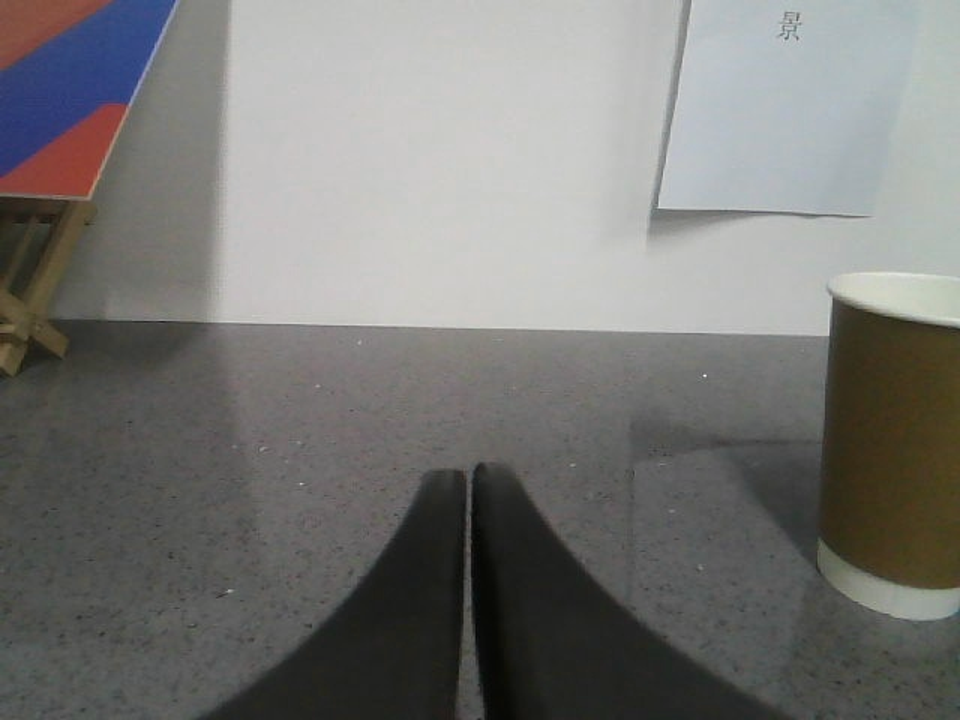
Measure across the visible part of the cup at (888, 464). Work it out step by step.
Physical size ≈ 14.8 cm
Endpoints: (888, 273), (888, 614)
Size in pixels = 614 - 273 = 341 px
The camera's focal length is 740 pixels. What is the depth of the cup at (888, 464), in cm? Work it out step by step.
Distance from the camera = focal length * physical size / size in pixels = 740 * 14.8 / 341 = 32.1 cm
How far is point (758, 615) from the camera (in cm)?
31.0
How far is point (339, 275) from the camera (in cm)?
69.2
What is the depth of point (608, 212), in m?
0.674
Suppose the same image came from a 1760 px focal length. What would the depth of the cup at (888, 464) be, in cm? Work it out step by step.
Distance from the camera = focal length * physical size / size in pixels = 1760 * 14.8 / 341 = 76.4 cm
